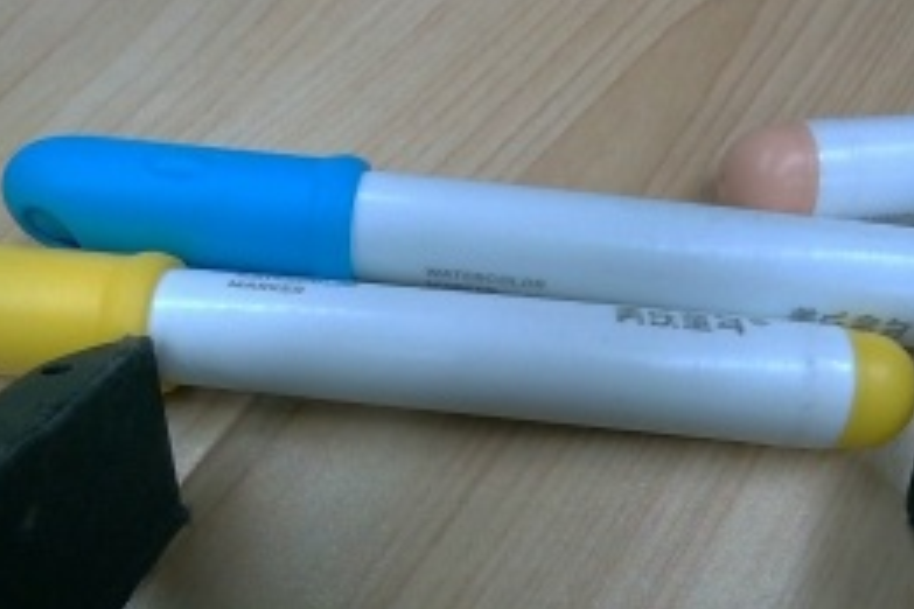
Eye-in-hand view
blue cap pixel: (x=292, y=215)
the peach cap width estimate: 0.012 m.
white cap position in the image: Not found.
